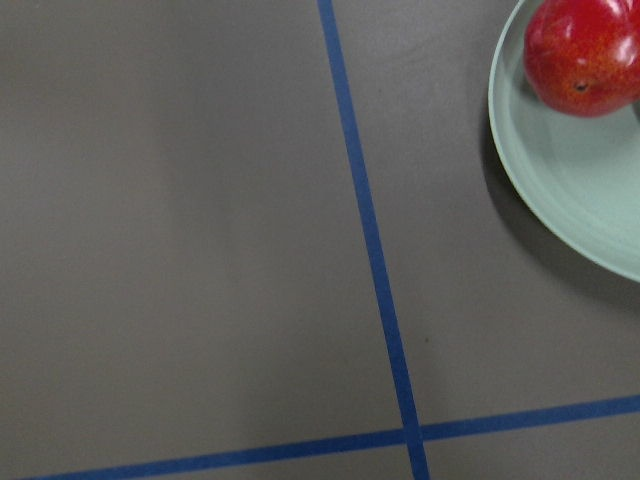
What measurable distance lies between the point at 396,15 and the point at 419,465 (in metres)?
0.309

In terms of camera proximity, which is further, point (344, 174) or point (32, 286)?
point (32, 286)

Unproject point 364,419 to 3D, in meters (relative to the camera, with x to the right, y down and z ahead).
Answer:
(0.030, 0.124, 0.315)

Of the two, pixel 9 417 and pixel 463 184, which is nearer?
pixel 463 184

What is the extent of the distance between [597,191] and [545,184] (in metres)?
0.032

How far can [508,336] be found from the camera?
0.297 metres

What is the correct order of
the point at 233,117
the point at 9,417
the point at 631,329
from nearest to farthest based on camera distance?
the point at 631,329 < the point at 233,117 < the point at 9,417

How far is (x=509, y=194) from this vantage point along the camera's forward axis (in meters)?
0.301

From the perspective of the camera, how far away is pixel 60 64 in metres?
0.387

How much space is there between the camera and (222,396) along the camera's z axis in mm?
339

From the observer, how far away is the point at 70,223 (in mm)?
377

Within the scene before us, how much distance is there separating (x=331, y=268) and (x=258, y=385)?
3.95 inches

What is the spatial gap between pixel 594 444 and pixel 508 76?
0.241m

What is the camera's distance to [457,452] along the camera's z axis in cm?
30.1

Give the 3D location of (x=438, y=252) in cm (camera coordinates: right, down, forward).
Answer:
(7.9, 0.9, 30.9)

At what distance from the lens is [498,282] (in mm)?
300

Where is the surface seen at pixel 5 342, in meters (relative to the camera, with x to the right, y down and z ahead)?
(-0.264, 0.087, 0.385)

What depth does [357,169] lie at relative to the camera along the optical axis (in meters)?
0.326

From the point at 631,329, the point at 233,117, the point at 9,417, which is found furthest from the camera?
the point at 9,417

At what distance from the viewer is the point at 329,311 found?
0.324 meters

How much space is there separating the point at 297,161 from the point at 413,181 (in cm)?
8.4

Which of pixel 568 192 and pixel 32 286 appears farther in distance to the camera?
pixel 32 286

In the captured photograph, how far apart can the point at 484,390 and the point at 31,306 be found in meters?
0.358
